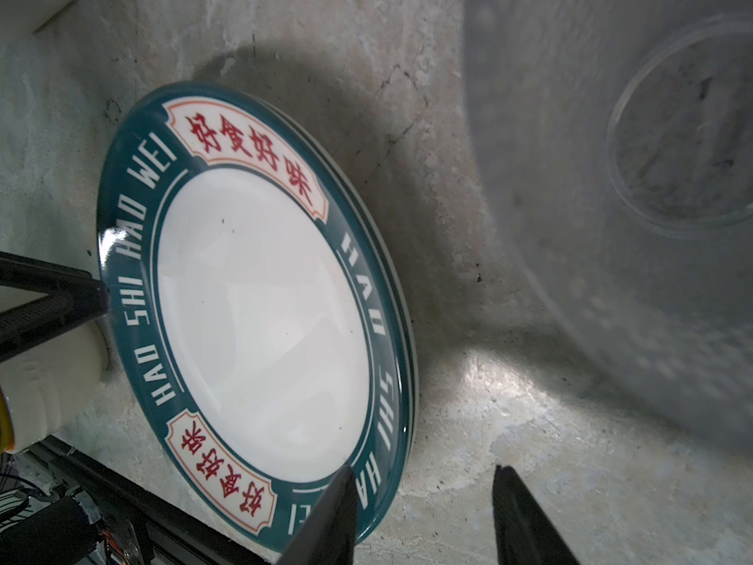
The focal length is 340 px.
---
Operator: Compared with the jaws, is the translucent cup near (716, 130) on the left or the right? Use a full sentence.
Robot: For alignment with the translucent cup near (716, 130), the direction of travel is right.
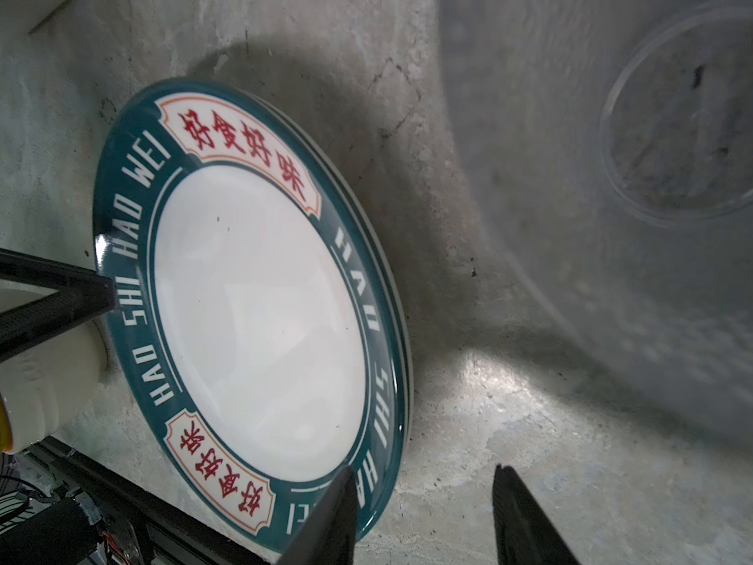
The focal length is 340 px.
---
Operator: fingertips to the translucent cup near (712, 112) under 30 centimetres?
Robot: yes
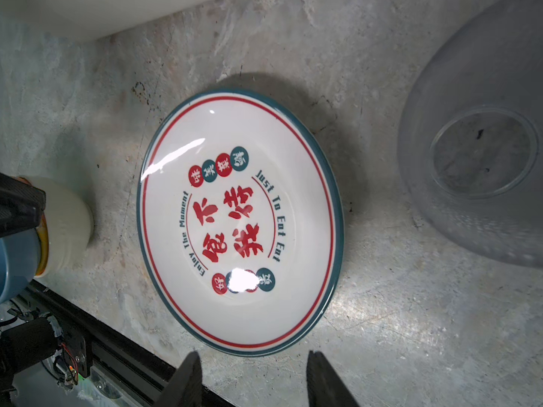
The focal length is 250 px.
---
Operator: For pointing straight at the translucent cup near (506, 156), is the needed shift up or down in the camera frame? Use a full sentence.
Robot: In this camera frame, the fingers aim at the translucent cup near (506, 156) once they move up.
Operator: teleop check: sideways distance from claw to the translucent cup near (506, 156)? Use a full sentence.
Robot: Measured sideways from the fingers, the position of the translucent cup near (506, 156) is 13.1 centimetres to the right.
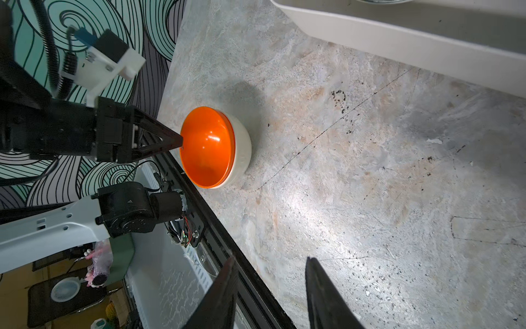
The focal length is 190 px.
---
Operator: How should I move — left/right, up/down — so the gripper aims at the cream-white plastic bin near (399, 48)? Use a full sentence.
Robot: Aiming the tool tip at the cream-white plastic bin near (399, 48) without moving forward requires 11.3 centimetres to the right and 9.8 centimetres up.
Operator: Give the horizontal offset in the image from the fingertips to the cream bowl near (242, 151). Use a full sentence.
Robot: The TCP must translate sideways to align with the cream bowl near (242, 151), by 3.7 centimetres to the left.
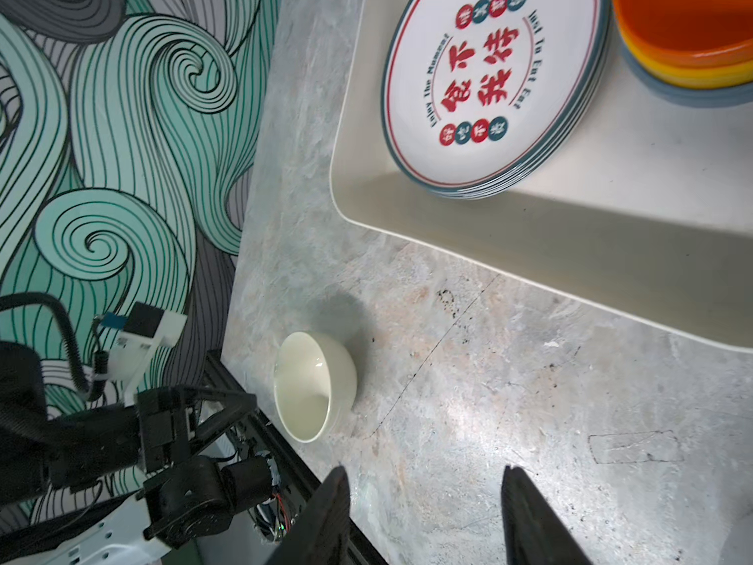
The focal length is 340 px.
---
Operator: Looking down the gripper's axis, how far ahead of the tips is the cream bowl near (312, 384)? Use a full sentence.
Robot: Depth-wise, along the approach, the cream bowl near (312, 384) lies in front of the fingers by 27.9 centimetres.
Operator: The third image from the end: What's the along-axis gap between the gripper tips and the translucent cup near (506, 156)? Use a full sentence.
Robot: The axial distance from the jaws to the translucent cup near (506, 156) is 6.6 centimetres.
